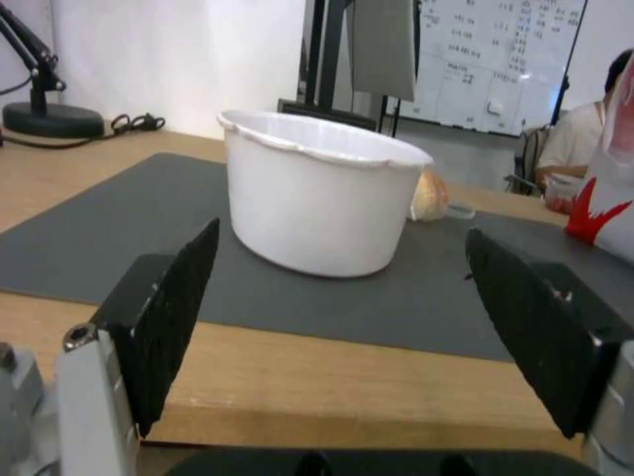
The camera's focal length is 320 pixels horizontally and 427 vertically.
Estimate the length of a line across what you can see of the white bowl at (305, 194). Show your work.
True size ≈ 17.1 cm
Edges: (228, 176), (405, 217)
Size in pixels = √((405 - 228)² + (217 - 176)²) = 182 px
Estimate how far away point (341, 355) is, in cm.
22.1
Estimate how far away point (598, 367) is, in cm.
7.6
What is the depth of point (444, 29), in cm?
266.9
